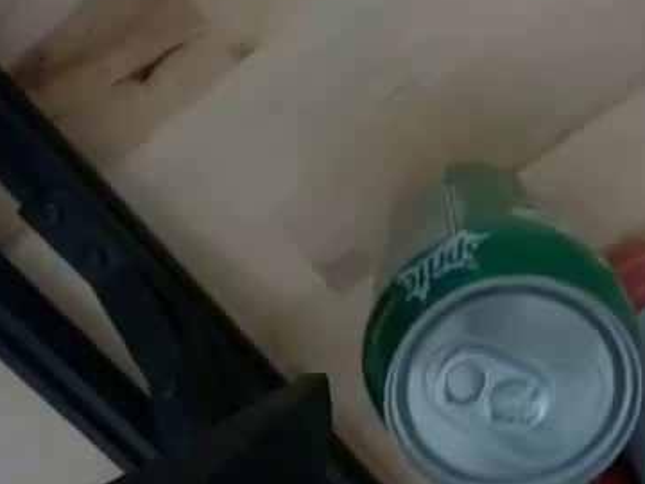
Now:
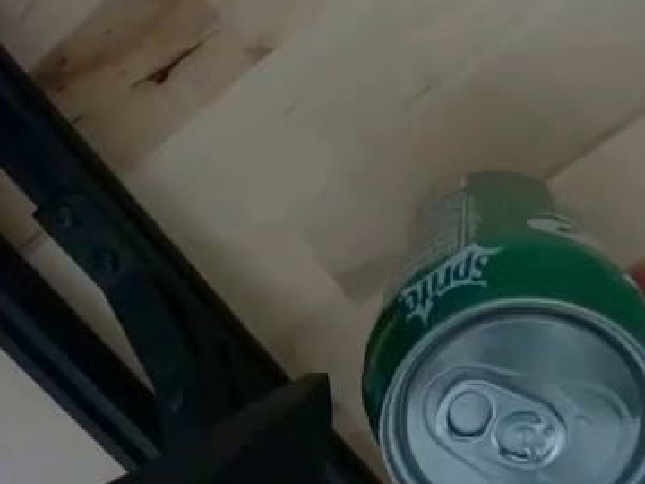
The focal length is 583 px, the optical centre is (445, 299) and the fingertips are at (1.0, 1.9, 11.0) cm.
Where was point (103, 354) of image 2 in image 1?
[90, 350]
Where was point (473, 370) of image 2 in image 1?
[468, 343]
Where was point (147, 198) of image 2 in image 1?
[131, 195]
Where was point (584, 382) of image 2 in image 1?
[565, 352]
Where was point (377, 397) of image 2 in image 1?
[379, 372]
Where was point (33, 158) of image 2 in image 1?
[16, 155]
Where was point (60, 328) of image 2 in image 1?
[46, 325]
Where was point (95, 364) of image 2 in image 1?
[85, 363]
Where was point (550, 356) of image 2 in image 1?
[535, 330]
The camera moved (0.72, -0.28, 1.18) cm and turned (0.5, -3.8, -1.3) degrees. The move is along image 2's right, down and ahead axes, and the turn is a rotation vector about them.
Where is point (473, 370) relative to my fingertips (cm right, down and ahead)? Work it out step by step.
Match in image 1: (468, 343)
Lens distortion: small
Corrected for the turn = (468, 343) rotated by (-0.5, 3.8, 1.3) degrees = (506, 349)
Disparity in x = 506 - 473 = 33 px
Pixels from centre = 506 - 445 = 61 px
Depth = (focal length * move right - pixels from centre * move ahead) / disparity = (583 * 0.72 - 61 * 1.18) / 33 = (419.76 - 71.98) / 33 = 347.78 / 33 = 10.5 cm
Right of the camera = (x - centre x) * depth / focal length = (473 - 445) * 10.5 / 583 = 0.5 cm
Down from the camera = (y - centre y) * depth / focal length = (370 - 299) * 10.5 / 583 = 1.3 cm
Offset = (right, down, depth) - fingertips = (0.5, 1.3, 10.5) - (1.0, 1.9, 11.0) = (-0.5, -0.6, -0.5) cm
Between the fingers? yes
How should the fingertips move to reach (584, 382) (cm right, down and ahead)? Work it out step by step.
Match in image 1: (565, 352)
Lens distortion: small
Corrected for the turn = (565, 352) rotated by (-0.5, 3.8, 1.3) degrees = (605, 361)
Disparity in x = 605 - 584 = 21 px
Pixels from centre = 605 - 445 = 160 px
Depth = (focal length * move right - pixels from centre * move ahead) / disparity = (583 * 0.72 - 160 * 1.18) / 21 = (419.76 - 188.8) / 21 = 230.96 / 21 = 11.0 cm
Right of the camera = (x - centre x) * depth / focal length = (584 - 445) * 11.0 / 583 = 2.6 cm
Down from the camera = (y - centre y) * depth / focal length = (382 - 299) * 11.0 / 583 = 1.6 cm
Offset = (right, down, depth) - fingertips = (2.6, 1.6, 11.0) - (1.0, 1.9, 11.0) = (1.6, -0.3, 0.0) cm
Between the fingers? yes
